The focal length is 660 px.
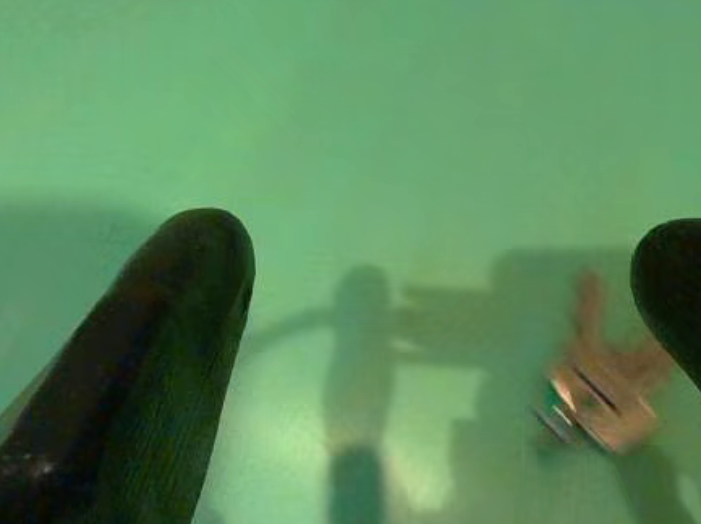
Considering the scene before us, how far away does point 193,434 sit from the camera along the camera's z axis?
0.267ft

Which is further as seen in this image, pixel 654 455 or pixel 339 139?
pixel 339 139

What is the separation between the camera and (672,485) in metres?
0.155

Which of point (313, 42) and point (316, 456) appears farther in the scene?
point (313, 42)

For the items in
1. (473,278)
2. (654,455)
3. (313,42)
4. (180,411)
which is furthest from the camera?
(313,42)

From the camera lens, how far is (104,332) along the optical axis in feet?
0.231

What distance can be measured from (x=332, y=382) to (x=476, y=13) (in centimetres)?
15.0

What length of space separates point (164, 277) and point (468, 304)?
122mm

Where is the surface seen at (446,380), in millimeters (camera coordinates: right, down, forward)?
(26, 32, 178)

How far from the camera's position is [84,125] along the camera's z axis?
0.247 m

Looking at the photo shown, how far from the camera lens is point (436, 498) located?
0.166m

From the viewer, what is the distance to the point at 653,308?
0.095 metres

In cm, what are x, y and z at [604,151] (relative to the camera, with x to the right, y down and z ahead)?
(8.2, -3.6, 20.2)

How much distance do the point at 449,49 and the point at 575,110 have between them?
0.174ft

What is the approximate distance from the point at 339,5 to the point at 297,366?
0.484 ft

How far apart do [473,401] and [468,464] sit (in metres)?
0.016

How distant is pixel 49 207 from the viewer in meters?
0.232

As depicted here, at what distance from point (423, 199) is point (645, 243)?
11.4 cm

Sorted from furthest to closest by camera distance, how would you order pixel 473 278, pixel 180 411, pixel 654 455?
pixel 473 278 → pixel 654 455 → pixel 180 411

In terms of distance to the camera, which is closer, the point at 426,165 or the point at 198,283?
the point at 198,283

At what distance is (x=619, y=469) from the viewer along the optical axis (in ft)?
0.523

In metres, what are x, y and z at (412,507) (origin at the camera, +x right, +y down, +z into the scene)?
(0.016, 0.061, 0.166)

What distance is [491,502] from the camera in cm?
16.3
